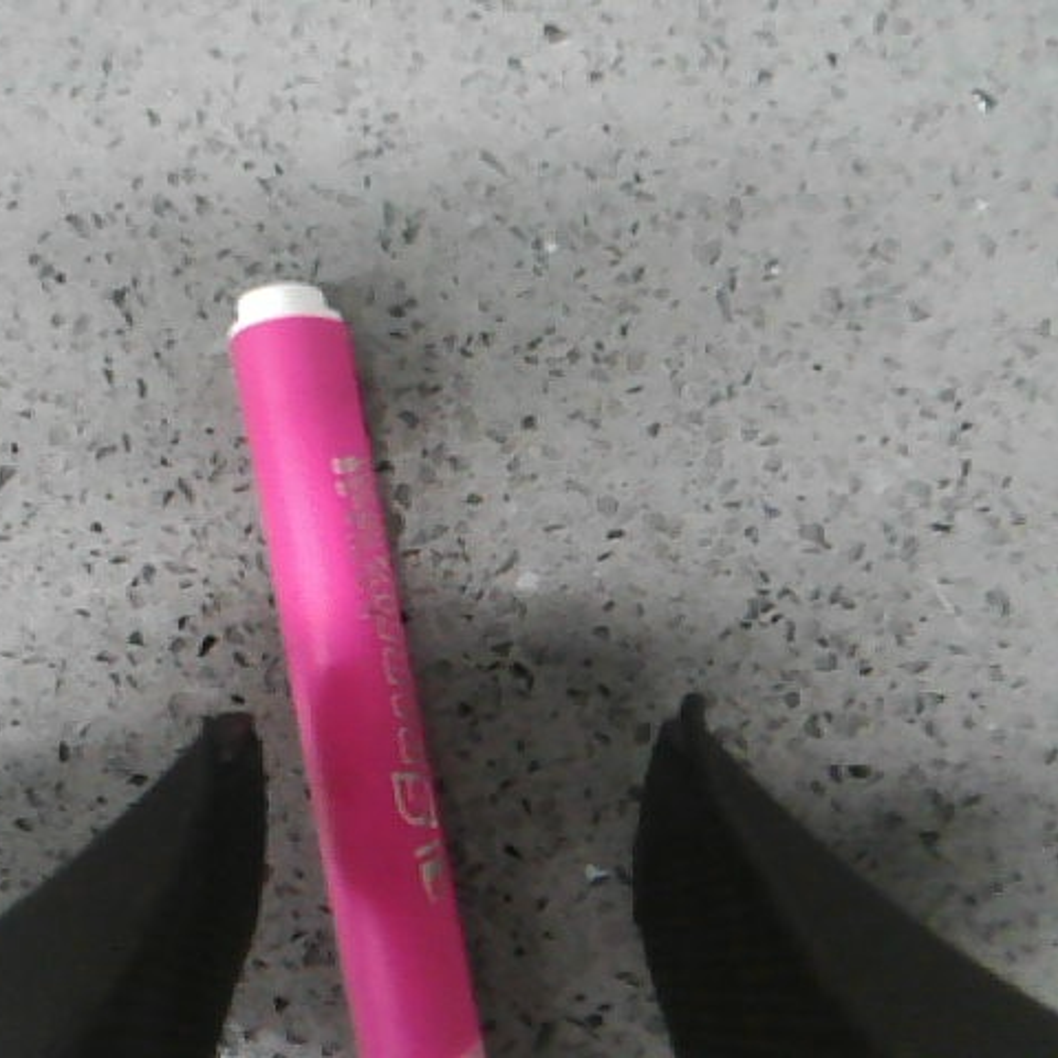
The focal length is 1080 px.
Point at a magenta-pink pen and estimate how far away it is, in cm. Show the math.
Location: (292, 347)
Edge pixels: (291, 686), (408, 664)
Apparent size = sqrt((408 - 291)^2 + (686 - 664)^2) = 119 px
True size: about 1.5 cm
Depth = focal length * true size / apparent size = 1080 * 1.5 / 119 = 13.6 cm
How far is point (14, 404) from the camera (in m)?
0.149
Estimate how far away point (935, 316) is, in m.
0.156
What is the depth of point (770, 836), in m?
0.089
